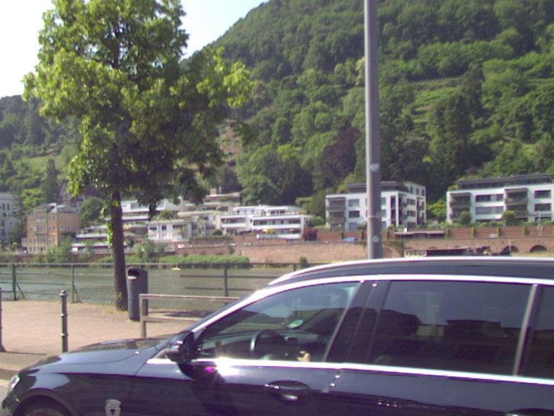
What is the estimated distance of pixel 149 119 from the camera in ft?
44.0

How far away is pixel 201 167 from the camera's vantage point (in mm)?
16844

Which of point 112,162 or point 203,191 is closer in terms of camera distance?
point 112,162

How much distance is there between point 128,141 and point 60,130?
3550 millimetres

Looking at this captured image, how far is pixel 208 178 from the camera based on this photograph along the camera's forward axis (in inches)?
662

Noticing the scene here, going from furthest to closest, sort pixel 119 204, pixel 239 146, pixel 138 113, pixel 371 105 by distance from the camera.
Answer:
pixel 119 204 → pixel 239 146 → pixel 138 113 → pixel 371 105

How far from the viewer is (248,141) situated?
571 inches

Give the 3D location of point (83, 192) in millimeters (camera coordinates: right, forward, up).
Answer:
(-4388, 15385, 365)

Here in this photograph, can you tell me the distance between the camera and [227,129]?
574 inches

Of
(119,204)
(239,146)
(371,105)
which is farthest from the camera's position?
(119,204)

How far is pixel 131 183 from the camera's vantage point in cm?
1455

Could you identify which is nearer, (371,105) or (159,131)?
(371,105)

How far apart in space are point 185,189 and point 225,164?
1428 millimetres

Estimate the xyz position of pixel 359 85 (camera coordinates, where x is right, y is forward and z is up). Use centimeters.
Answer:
(75, 680, 111)

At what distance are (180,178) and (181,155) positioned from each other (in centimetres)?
219

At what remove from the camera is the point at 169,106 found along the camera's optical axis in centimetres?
1440

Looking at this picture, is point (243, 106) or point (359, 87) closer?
point (359, 87)

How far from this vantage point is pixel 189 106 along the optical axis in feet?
47.5

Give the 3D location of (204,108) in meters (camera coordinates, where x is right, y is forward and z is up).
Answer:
(-1.57, 14.90, 2.06)

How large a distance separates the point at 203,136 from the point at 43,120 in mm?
3461

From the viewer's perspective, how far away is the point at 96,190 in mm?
15715

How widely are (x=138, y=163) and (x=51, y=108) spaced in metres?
2.62

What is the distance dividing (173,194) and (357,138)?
10625mm
